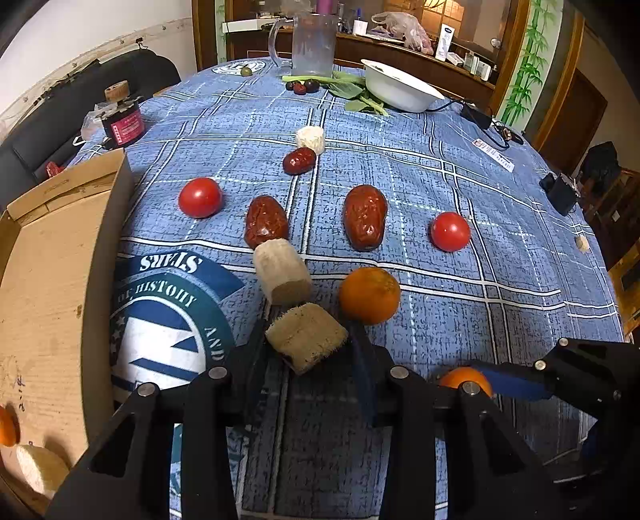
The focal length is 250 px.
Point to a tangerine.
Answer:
(6, 426)

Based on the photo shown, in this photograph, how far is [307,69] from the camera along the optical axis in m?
0.349

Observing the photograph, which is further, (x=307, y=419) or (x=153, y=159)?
(x=153, y=159)

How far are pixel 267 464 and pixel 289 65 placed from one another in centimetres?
54.3

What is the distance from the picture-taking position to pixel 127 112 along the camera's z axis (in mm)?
207

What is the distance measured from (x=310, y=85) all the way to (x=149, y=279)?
14.63 inches

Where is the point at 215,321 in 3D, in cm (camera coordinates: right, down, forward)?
(-5.2, 3.3, 12.9)

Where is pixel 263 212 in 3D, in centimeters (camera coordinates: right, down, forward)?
(-2.7, -3.0, 14.7)

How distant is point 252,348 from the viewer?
0.307 feet

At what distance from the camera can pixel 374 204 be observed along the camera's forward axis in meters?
0.155

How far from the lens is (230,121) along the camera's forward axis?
258mm

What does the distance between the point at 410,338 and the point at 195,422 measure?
11.9 centimetres

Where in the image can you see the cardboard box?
(48, 304)

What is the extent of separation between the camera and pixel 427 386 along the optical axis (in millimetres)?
67

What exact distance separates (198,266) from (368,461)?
15.0 cm

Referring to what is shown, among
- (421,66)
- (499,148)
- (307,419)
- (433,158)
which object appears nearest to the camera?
(307,419)

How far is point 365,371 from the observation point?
0.264ft

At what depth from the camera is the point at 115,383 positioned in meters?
0.098

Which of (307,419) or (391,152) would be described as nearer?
(307,419)
